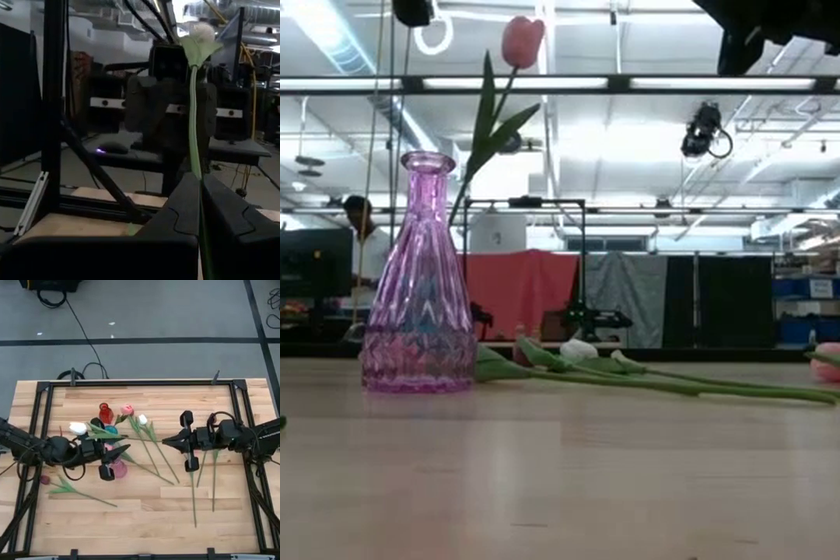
what is distance of the spot at pixel (16, 170) to the camera
In metres, please. Roughly is fine.
3.4
The spot at pixel (261, 15) closer than the spot at pixel (10, 125)? True or false?
false
the depth at the spot at pixel (277, 130)? In metres, please. Roughly is fine.
4.9
